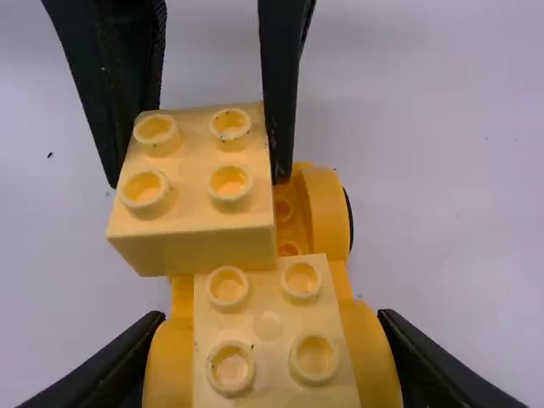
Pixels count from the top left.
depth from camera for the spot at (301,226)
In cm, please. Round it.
~10 centimetres
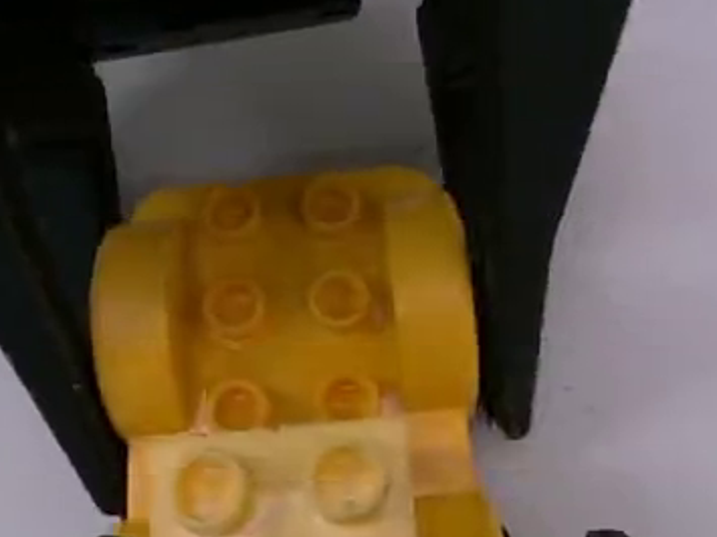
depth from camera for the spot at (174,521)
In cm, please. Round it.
~10 centimetres
